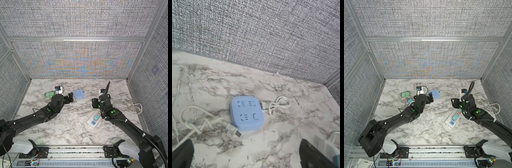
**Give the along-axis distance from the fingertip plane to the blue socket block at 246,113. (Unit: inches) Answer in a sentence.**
In the pointing direction, the distance still to close between the jaws and the blue socket block at 246,113 is 7.1in.

